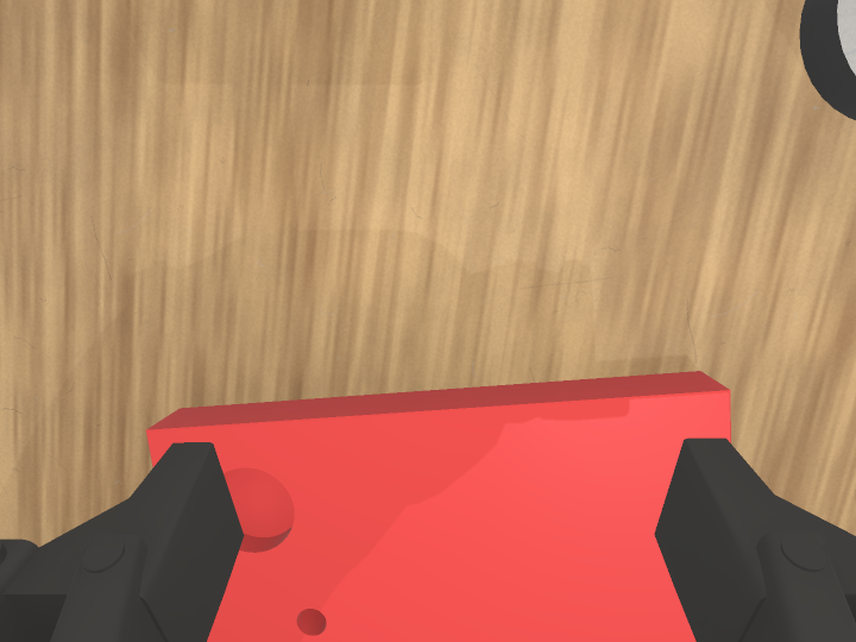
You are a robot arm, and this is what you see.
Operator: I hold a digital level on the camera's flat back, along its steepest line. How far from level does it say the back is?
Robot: 11 deg
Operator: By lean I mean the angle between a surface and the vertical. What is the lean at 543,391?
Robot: 0 deg
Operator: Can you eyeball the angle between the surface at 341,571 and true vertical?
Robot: 90 deg
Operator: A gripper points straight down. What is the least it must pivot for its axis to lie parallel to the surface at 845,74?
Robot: 1 deg
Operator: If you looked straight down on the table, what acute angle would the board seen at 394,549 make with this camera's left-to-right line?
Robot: 6 deg
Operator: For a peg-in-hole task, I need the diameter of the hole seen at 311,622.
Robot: 1 cm
